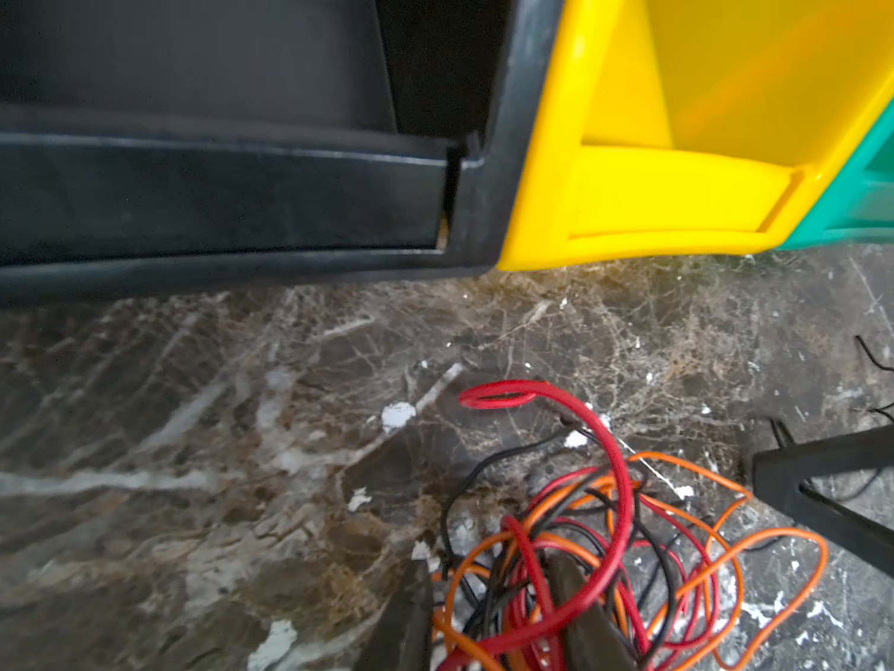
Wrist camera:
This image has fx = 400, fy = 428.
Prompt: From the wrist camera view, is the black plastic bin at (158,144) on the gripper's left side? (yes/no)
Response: Yes.

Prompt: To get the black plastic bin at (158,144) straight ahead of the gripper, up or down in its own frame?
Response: up

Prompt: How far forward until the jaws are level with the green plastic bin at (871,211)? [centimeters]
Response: 11.2

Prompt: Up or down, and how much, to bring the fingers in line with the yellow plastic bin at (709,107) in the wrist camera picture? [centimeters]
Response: up by 9.9

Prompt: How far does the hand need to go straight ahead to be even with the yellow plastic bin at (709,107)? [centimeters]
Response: 11.9

